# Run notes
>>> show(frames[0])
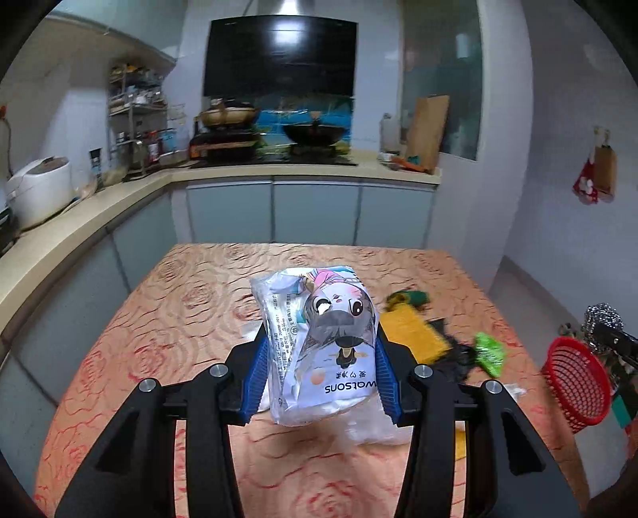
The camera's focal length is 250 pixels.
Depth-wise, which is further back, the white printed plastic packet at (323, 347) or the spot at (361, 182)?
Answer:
The spot at (361, 182) is the farther one.
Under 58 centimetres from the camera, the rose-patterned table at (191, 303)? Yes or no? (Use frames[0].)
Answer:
yes
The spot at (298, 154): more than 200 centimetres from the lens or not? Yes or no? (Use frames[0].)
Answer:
no
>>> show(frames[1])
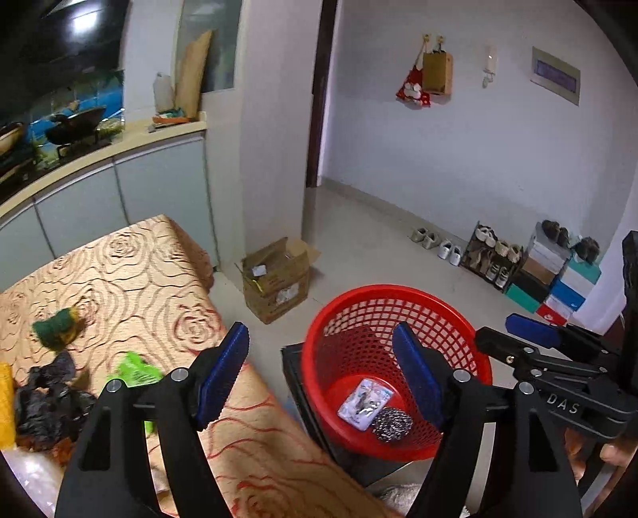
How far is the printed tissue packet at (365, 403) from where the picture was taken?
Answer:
Somewhere near 30.7 centimetres.
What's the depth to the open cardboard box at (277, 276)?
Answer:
94.1 centimetres or so.
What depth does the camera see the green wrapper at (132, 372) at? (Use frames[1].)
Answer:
14.5 centimetres from the camera.
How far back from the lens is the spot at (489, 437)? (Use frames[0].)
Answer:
It's 4.2 centimetres away.
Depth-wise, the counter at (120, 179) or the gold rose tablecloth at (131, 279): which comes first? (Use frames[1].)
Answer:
the gold rose tablecloth
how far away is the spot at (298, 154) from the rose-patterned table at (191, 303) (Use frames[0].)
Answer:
About 101.4 centimetres, straight-line.
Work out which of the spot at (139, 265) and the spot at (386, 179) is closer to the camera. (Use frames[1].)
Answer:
Pretty sure it's the spot at (139, 265).
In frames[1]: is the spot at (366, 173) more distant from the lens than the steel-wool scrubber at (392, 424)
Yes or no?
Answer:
yes
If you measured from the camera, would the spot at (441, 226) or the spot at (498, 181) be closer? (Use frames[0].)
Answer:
The spot at (498, 181) is nearer.
